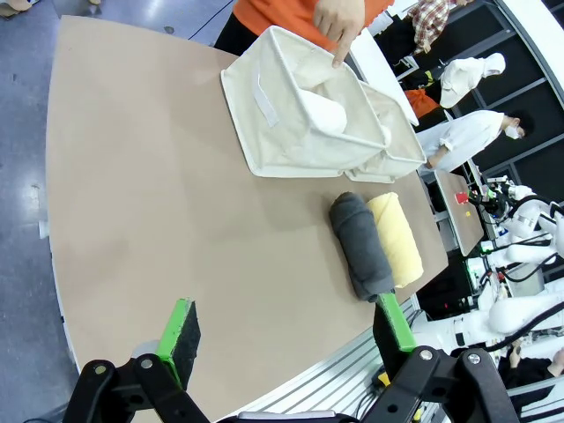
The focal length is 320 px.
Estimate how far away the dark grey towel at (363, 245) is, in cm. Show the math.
Real span ≈ 7.1 cm
Endpoints: (343, 252), (379, 240)
Apparent span = √((379 − 343)² + (252 − 240)²) = 38 px
Distance = focal length × real span / apparent span = 320 × 7.1 / 38 = 59.8 cm
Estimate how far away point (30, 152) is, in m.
0.914
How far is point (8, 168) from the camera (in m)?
0.834
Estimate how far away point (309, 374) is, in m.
0.626
